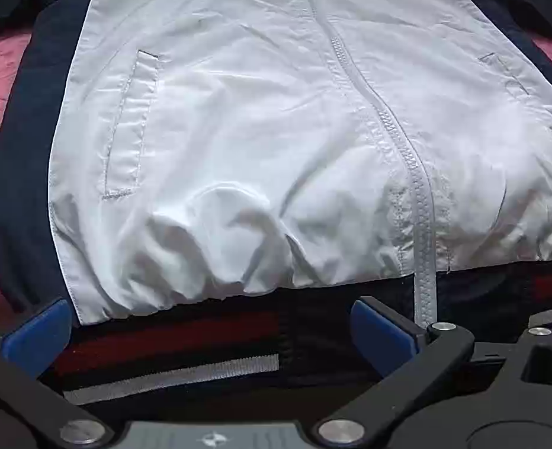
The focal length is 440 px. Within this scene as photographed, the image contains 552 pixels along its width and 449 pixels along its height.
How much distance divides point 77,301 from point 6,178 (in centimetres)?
7.9

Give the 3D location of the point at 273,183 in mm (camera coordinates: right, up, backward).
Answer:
(-1, 18, -196)

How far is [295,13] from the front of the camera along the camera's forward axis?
332 mm

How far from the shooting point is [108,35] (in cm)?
27.7

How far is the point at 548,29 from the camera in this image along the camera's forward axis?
1.324 feet

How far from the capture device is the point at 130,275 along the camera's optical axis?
0.17 metres

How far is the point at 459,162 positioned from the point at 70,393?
0.721 feet

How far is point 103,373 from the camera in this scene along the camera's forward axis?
0.572 feet

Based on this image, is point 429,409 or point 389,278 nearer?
point 429,409

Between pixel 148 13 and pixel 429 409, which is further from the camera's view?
pixel 148 13

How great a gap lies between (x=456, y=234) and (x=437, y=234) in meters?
0.01

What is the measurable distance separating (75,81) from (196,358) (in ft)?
0.59

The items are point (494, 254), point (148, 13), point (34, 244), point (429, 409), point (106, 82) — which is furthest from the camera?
point (148, 13)

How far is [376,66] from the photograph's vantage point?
29.1 centimetres

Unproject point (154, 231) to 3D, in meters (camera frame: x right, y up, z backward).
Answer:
(-0.049, -0.003, -0.175)

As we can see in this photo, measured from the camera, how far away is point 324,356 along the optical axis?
0.618ft

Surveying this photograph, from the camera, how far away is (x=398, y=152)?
0.709ft

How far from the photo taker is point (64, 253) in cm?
17.3

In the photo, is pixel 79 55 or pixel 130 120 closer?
pixel 130 120

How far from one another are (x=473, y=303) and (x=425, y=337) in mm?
125

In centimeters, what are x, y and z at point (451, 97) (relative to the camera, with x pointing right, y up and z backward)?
(12.0, 8.2, -27.4)

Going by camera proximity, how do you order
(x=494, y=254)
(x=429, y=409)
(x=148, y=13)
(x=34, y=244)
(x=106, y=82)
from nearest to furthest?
(x=429, y=409)
(x=34, y=244)
(x=494, y=254)
(x=106, y=82)
(x=148, y=13)

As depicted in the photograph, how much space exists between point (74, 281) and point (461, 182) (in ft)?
0.61
